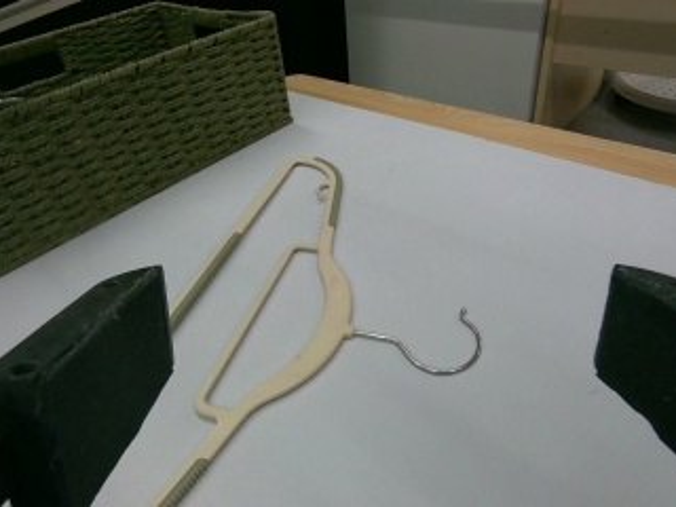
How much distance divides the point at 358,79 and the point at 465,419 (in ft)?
5.83

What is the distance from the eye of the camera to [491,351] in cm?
27.0

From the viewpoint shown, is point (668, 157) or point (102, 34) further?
point (102, 34)

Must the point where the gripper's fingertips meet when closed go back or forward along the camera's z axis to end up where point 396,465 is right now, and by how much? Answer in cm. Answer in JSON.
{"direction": "forward", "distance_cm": 11.3}

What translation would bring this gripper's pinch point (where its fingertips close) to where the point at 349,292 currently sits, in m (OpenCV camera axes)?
(-0.002, 0.018, 0.202)

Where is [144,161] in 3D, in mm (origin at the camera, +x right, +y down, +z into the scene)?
(-184, -88, 437)

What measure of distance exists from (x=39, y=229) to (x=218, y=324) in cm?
20.3

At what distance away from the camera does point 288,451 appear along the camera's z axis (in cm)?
23.8

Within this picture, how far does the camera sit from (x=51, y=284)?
0.37 m

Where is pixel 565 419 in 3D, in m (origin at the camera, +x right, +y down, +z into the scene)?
(0.116, 0.085, 0.233)

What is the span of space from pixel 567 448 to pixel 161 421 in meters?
0.22

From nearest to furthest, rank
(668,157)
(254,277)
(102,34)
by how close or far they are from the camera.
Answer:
(254,277) < (668,157) < (102,34)

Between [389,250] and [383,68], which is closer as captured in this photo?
[389,250]

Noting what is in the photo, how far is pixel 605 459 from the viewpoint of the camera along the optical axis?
21.5 cm

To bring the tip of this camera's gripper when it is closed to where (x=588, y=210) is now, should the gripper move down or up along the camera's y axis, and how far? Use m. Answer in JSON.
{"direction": "up", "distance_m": 0.042}

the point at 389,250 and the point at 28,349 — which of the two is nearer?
the point at 28,349

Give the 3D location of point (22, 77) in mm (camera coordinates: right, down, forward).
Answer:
(-395, -221, 572)

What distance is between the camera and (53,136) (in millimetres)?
376

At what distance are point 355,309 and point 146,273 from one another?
0.761ft

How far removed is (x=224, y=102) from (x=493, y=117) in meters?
0.31

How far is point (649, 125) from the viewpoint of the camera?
159.2 centimetres

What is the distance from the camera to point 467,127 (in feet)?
1.73

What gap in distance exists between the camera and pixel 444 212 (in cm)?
38.0

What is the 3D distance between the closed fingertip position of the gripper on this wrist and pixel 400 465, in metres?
0.15

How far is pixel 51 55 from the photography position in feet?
1.92

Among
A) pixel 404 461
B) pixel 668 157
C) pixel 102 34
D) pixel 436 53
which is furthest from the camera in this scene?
pixel 436 53

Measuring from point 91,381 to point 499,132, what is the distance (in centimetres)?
51.7
